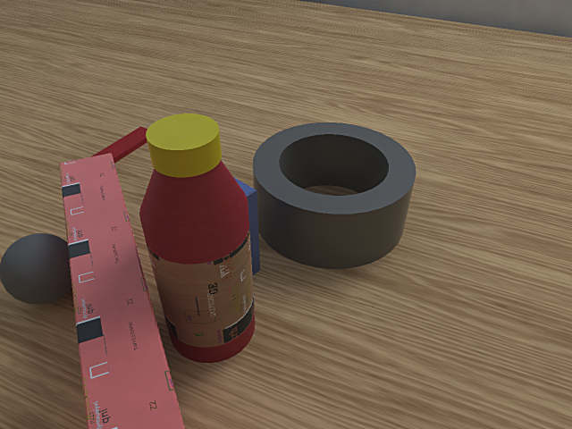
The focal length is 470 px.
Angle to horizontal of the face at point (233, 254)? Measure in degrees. 89°
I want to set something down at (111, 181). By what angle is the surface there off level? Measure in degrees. 0°
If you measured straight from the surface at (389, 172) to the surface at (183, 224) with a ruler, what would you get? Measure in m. 0.167 m
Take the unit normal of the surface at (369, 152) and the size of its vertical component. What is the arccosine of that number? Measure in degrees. 90°
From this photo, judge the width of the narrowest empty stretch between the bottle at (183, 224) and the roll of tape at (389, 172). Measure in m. 0.046 m
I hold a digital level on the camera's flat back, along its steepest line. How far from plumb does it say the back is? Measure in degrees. 40°
